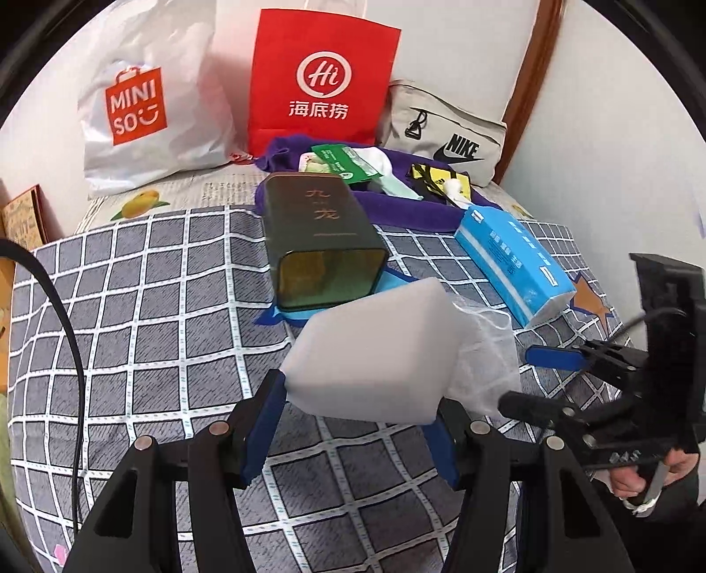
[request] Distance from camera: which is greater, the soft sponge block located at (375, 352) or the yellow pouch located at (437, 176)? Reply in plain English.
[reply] I'd go with the yellow pouch.
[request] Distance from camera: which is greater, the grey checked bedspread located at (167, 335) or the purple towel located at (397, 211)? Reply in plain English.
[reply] I'd go with the purple towel.
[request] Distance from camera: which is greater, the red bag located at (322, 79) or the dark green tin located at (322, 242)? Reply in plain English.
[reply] I'd go with the red bag.
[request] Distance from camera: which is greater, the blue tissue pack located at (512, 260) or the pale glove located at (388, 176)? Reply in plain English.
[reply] I'd go with the pale glove.
